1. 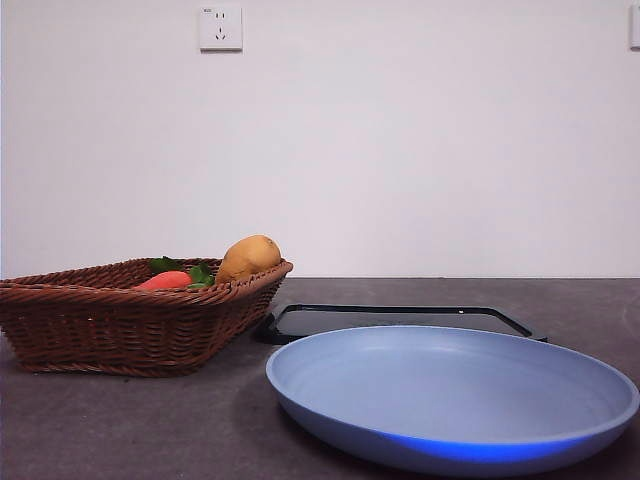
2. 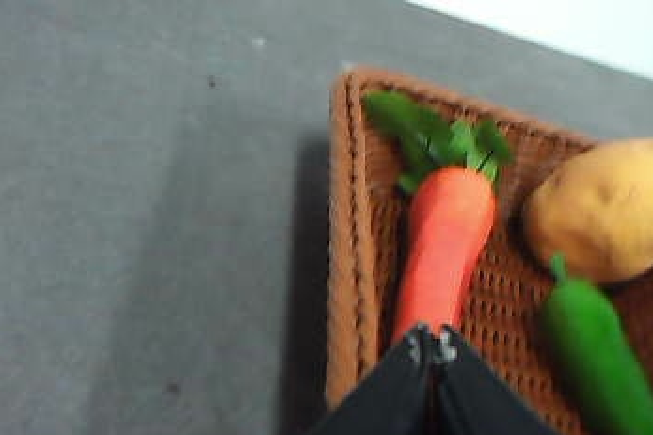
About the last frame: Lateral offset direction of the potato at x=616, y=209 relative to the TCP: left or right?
right

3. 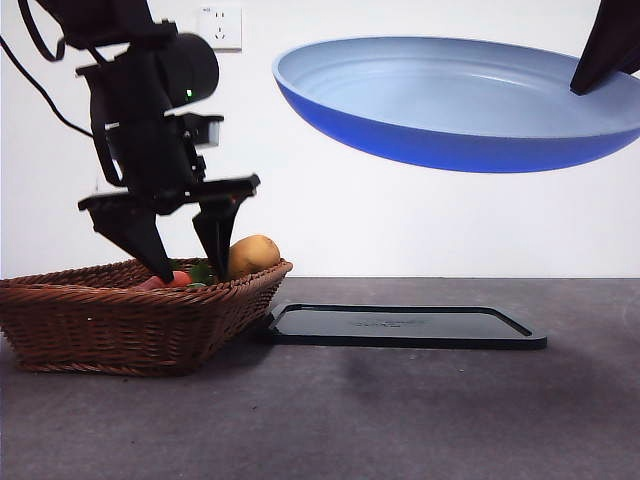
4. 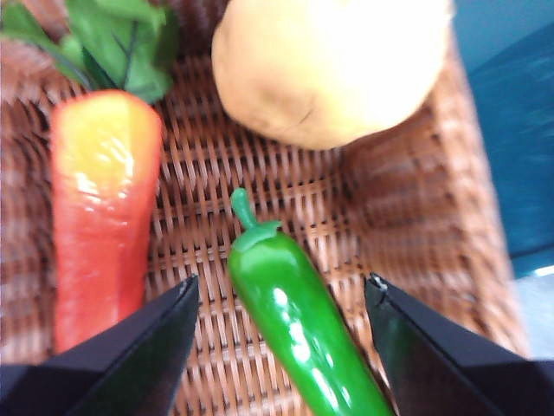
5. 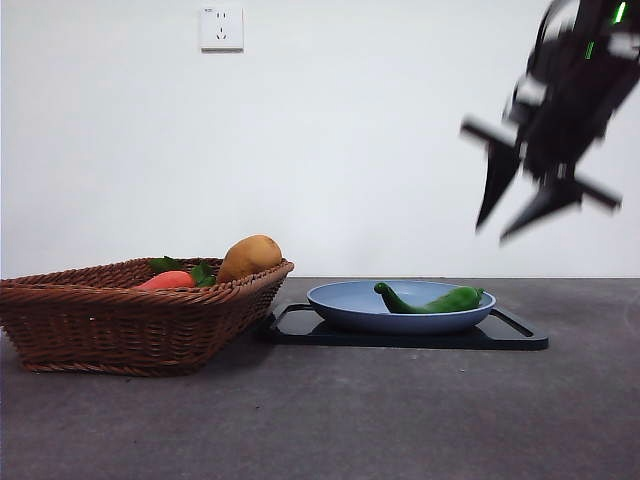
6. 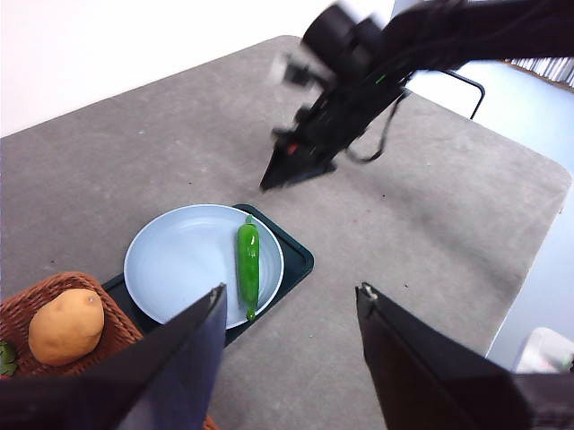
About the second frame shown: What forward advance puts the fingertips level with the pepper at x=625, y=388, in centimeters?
17.7

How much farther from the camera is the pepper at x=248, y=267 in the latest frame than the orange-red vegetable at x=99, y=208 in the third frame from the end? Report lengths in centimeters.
39.5

